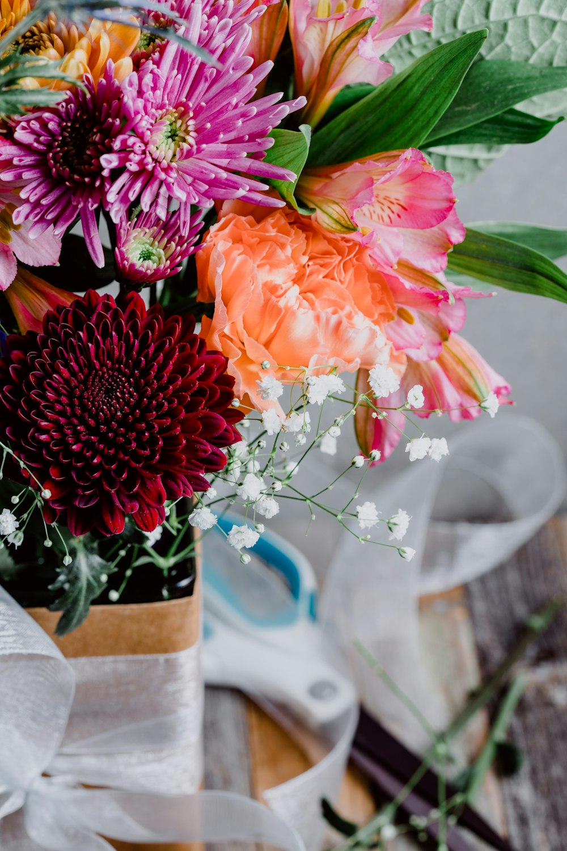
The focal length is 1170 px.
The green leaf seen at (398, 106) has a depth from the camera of 36.6 cm.
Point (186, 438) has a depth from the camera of 33.5 cm.
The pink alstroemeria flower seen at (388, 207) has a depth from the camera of 36.1 cm.
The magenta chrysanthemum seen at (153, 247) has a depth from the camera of 33.8 cm.
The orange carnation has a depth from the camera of 34.6 cm.
